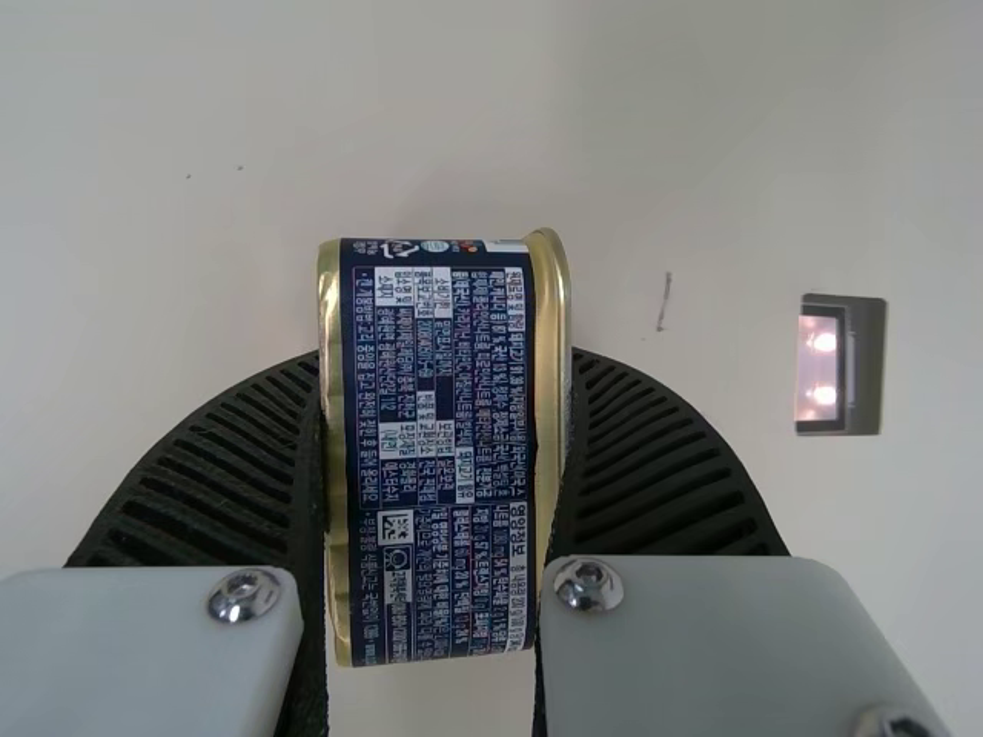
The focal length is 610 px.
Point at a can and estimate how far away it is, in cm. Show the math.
Pixel: (446, 333)
Opposite edges: (442, 240), (455, 656)
Apparent size = sqrt((455 - 442)^2 + (656 - 240)^2) = 416 px
Physical size: about 7.8 cm
Distance = focal length * physical size / apparent size = 610 * 7.8 / 416 = 11.4 cm
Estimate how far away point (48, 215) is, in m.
0.167
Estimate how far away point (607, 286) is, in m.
0.224
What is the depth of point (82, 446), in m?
0.172
